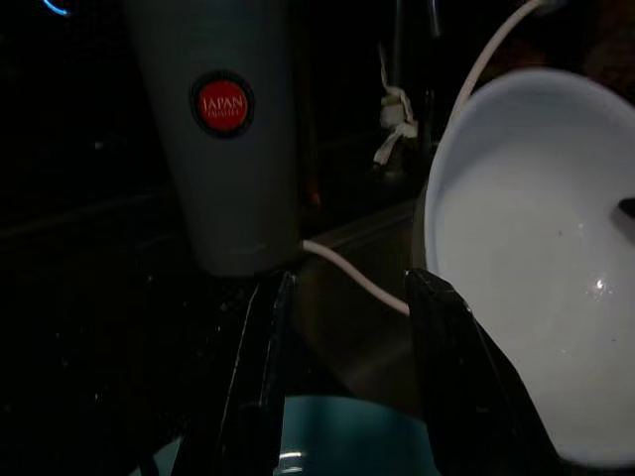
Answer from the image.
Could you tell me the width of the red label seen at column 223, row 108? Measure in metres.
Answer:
0.035 m
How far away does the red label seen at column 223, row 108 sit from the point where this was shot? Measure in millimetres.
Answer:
301 mm
